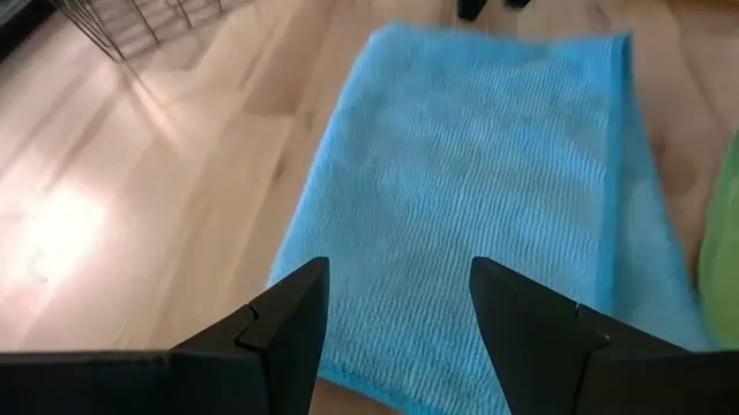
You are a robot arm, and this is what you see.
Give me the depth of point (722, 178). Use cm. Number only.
16.6
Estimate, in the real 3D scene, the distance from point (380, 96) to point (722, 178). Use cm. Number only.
16.7
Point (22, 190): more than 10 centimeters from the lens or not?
Yes.
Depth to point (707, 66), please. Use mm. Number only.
207
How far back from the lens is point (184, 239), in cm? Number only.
18.9
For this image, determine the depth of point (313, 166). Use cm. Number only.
19.3
